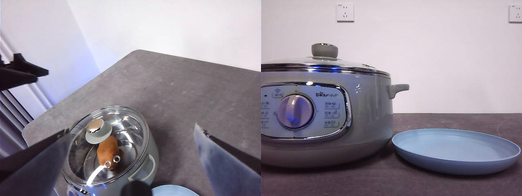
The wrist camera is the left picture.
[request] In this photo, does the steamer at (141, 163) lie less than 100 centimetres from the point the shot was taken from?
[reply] yes
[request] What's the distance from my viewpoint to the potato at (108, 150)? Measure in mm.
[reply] 485 millimetres
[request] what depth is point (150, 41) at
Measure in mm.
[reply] 1039 millimetres
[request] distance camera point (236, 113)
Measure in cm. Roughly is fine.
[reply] 59 centimetres
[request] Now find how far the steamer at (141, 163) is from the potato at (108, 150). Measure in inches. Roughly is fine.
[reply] 4 inches
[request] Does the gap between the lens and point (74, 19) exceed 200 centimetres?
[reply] no
